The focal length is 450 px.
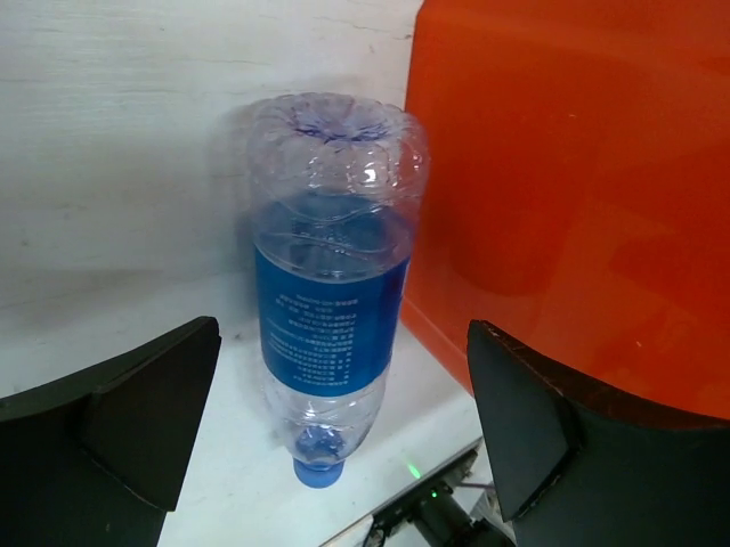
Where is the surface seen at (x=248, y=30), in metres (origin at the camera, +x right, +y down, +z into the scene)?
(-0.035, -0.080, 0.143)

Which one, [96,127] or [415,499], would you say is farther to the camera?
[415,499]

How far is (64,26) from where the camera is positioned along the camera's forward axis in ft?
0.38

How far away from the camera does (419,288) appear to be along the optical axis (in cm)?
24.2

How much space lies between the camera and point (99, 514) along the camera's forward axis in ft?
0.27

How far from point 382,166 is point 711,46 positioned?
3.39 inches

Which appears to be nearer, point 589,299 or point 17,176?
point 17,176

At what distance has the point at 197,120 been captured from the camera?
0.15 metres

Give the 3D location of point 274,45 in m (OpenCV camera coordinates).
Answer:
(-0.028, -0.079, 0.151)

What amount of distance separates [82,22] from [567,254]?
164 millimetres

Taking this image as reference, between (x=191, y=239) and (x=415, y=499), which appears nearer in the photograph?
(x=191, y=239)

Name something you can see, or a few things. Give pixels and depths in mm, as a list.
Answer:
- bin wall [570,194]: 149 mm
- bottle [331,296]: 146 mm

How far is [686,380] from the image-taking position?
0.14 metres

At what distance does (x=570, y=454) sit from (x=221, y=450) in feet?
0.76

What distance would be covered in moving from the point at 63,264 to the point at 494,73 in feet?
0.54

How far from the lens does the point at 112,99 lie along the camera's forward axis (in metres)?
0.13

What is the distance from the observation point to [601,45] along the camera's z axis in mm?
128

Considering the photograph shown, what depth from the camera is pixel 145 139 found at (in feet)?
0.47
